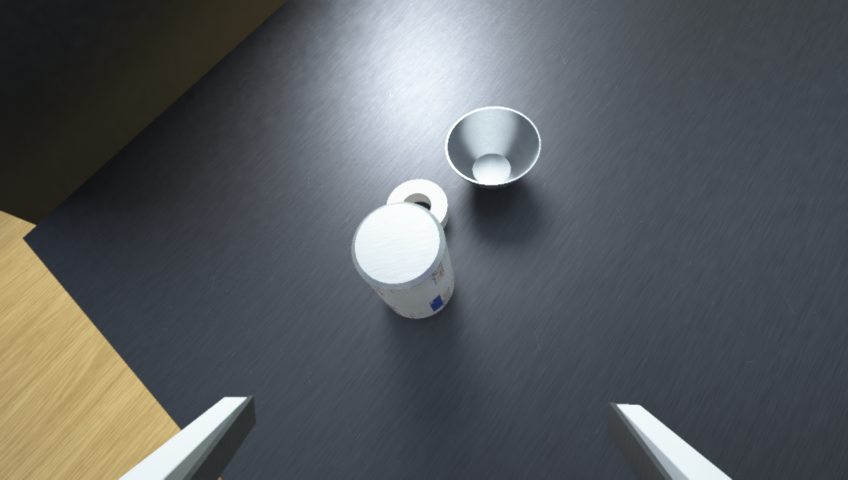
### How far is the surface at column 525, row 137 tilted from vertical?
27°

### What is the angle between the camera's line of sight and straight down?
24°

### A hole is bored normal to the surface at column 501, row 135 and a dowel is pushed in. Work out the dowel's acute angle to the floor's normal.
57°

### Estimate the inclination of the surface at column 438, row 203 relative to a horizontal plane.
0°

